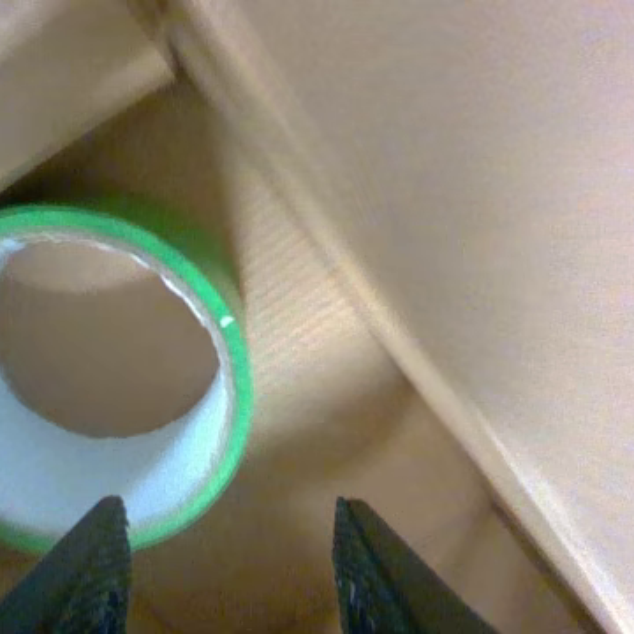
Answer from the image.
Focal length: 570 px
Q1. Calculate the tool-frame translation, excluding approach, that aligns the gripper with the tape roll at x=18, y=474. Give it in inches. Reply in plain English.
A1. In the gripper's frame, pointing the fingers straight at the tape roll at x=18, y=474 calls for a shift of 2.4 inches to the left and 1.5 inches down.

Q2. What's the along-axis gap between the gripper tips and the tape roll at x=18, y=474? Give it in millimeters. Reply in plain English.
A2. Along the tool axis, the tape roll at x=18, y=474 sits beyond the tool tip by 56 millimeters.

